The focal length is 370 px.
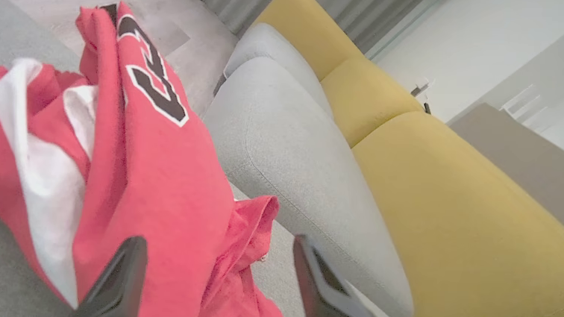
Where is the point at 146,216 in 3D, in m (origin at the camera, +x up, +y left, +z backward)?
(-0.024, 0.056, -0.145)

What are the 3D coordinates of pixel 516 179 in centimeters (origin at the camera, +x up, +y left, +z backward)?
(-8.2, -81.9, -142.4)

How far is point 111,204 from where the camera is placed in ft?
0.477

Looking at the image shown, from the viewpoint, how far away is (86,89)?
0.171 metres

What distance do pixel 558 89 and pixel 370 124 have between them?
0.868m

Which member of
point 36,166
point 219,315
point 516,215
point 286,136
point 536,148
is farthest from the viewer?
point 536,148

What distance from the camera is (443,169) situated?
1.208m

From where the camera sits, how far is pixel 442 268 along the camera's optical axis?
91.3 cm

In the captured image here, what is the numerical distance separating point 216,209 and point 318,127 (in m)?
0.979

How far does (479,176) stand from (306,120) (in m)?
0.504

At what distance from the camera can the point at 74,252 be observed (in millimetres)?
128

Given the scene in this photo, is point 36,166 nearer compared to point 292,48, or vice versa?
point 36,166

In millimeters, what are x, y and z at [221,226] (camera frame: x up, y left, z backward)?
(-35, 31, -187)

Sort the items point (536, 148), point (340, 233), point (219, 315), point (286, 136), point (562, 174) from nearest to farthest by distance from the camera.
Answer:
1. point (219, 315)
2. point (340, 233)
3. point (286, 136)
4. point (562, 174)
5. point (536, 148)

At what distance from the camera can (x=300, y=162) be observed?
2.471ft

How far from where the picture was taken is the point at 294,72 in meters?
1.812

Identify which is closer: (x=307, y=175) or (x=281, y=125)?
(x=307, y=175)

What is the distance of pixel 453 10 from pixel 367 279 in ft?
8.912

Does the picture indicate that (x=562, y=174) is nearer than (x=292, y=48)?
Yes

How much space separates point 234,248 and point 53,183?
99 mm

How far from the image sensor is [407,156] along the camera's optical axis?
1.391 metres

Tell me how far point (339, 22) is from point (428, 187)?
273.5cm

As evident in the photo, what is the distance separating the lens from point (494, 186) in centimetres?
105.3
